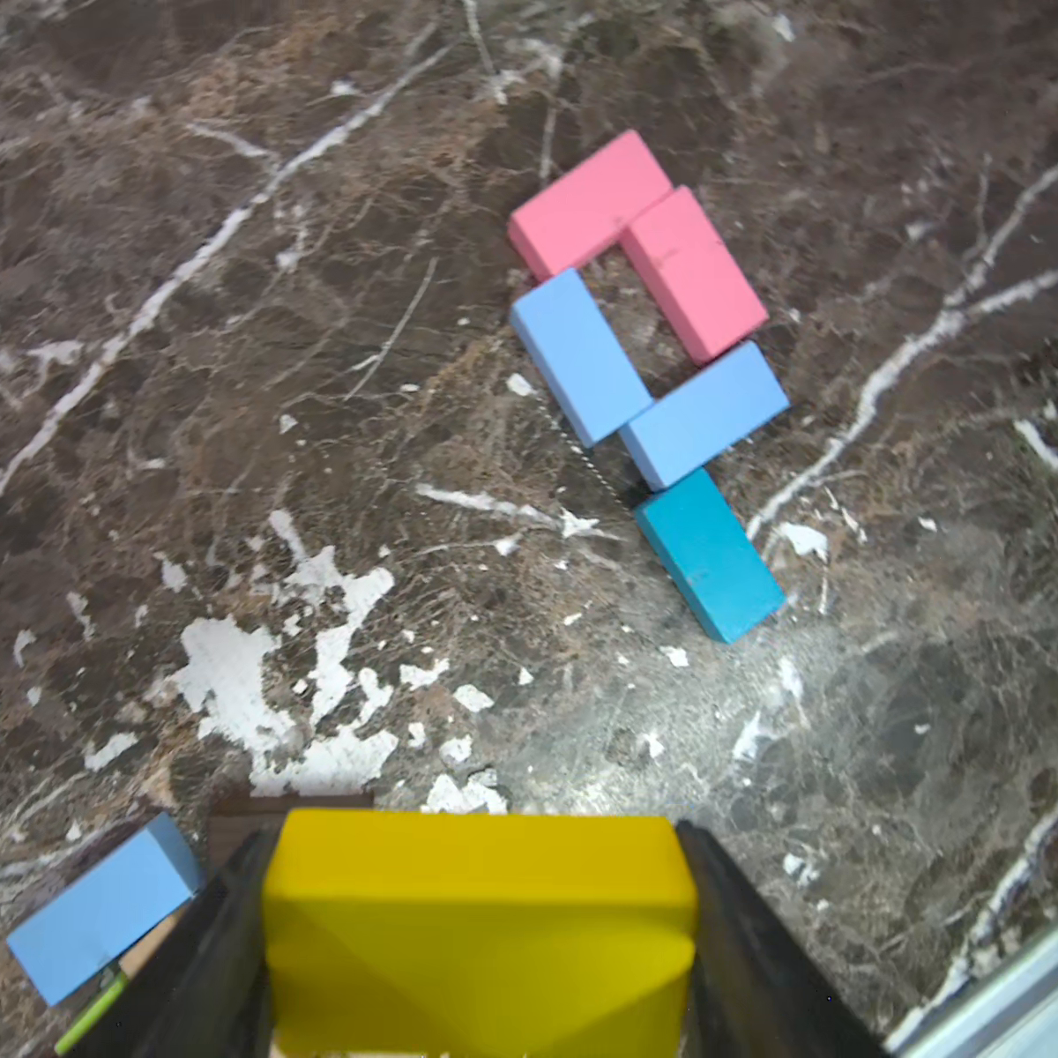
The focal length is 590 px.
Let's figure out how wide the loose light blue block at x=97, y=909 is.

Around 30 mm, I'd say.

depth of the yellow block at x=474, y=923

The depth is 79 mm.

